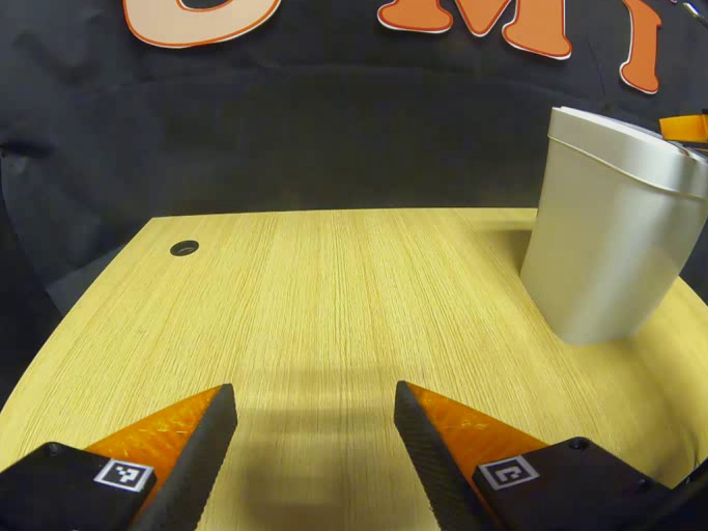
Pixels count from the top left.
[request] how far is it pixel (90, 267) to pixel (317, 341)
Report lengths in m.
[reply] About 0.492 m.
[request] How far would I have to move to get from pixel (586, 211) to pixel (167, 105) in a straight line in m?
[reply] About 0.589 m.
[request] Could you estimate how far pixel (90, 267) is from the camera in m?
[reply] About 0.484 m.
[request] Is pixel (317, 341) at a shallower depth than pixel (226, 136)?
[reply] Yes.
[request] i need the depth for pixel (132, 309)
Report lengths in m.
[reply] About 0.346 m.
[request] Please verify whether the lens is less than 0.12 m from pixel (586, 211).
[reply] No.
